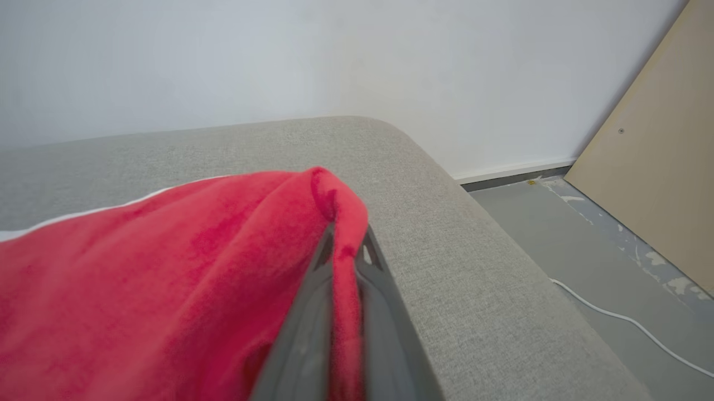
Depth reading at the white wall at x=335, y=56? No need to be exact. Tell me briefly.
Roughly 43 cm from the viewpoint.
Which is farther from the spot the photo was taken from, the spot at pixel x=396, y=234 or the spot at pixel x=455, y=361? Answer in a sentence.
The farther one is the spot at pixel x=396, y=234.
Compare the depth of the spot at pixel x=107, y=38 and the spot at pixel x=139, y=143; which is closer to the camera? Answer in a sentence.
Pretty sure it's the spot at pixel x=139, y=143.
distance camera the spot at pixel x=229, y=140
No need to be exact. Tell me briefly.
29 cm, roughly.
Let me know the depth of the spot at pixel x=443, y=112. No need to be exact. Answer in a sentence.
That's 56 cm.
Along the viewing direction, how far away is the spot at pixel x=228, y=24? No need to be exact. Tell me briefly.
Close to 36 cm.
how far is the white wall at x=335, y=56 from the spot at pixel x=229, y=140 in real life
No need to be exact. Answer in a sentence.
It comes to 24 cm.
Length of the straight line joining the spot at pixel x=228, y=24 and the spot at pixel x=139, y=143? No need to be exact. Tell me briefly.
Around 21 cm, point to point.
